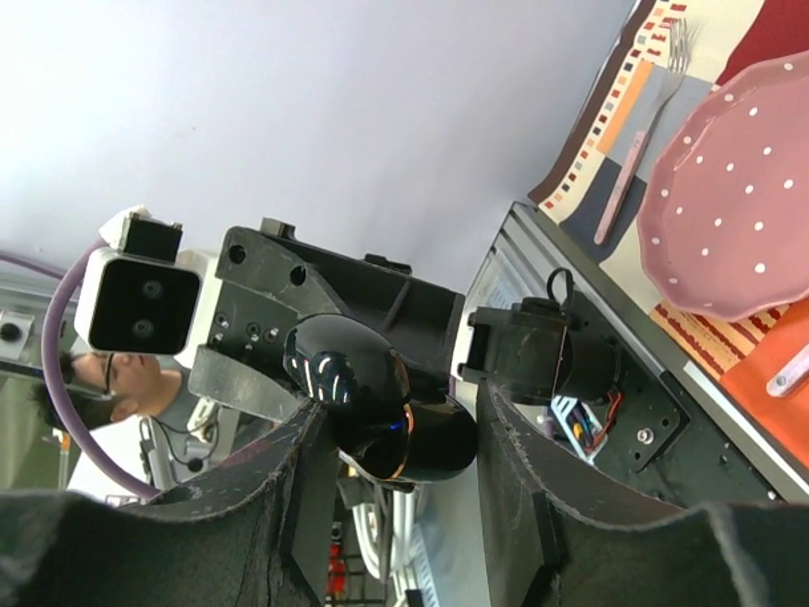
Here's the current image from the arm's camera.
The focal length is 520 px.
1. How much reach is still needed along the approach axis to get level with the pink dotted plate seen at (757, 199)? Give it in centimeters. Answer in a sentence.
The pink dotted plate is 23.4 cm ahead.
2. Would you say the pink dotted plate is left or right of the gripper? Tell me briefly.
Going by the photo, right.
